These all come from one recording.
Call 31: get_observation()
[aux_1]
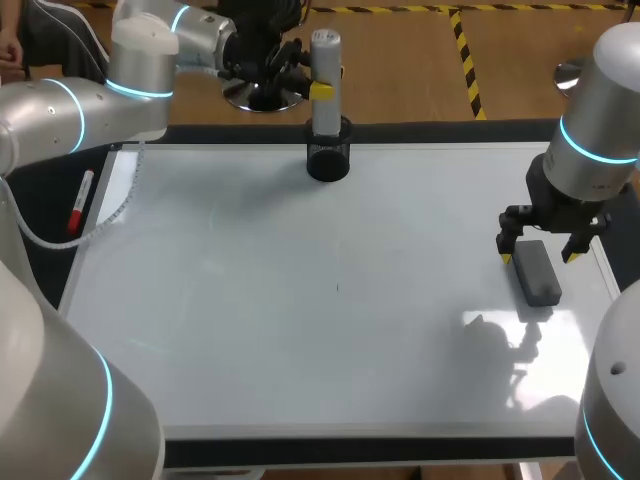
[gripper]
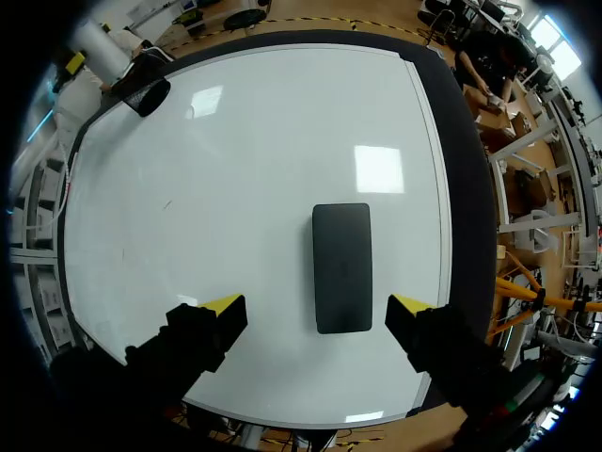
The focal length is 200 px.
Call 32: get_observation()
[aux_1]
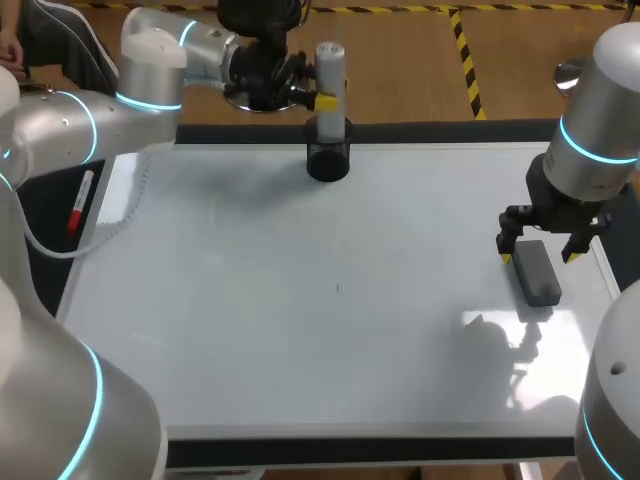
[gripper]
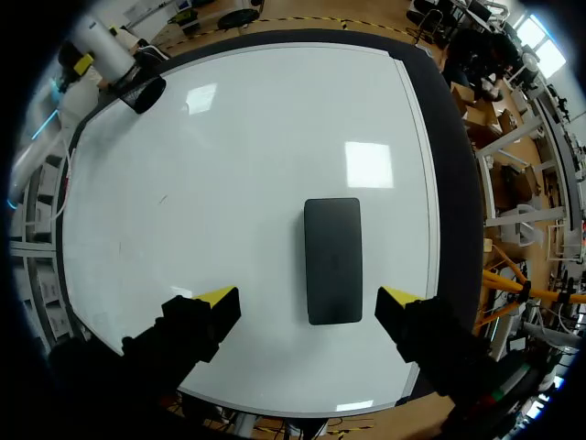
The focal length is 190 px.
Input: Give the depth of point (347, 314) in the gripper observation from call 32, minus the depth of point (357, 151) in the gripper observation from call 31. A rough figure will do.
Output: -0.05m
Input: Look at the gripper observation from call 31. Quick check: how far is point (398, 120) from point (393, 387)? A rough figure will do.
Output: 0.34m
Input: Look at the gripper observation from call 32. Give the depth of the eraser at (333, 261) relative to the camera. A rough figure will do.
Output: 0.15m
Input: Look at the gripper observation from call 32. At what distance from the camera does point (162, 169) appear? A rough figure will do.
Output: 0.21m
